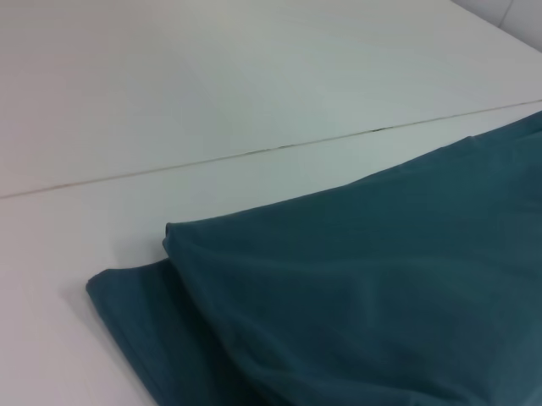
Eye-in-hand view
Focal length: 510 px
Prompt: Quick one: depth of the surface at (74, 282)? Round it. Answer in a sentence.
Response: The camera is 27 cm from the surface at (74, 282).

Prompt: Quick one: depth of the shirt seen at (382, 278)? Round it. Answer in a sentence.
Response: The camera is 32 cm from the shirt seen at (382, 278).

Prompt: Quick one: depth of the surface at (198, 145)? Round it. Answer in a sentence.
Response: The camera is 39 cm from the surface at (198, 145).

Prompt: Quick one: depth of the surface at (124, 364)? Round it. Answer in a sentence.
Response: The camera is 24 cm from the surface at (124, 364).

